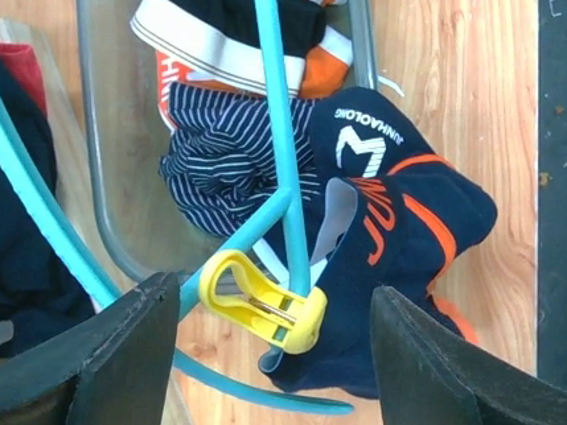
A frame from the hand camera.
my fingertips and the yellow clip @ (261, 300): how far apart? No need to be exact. 0.01 m
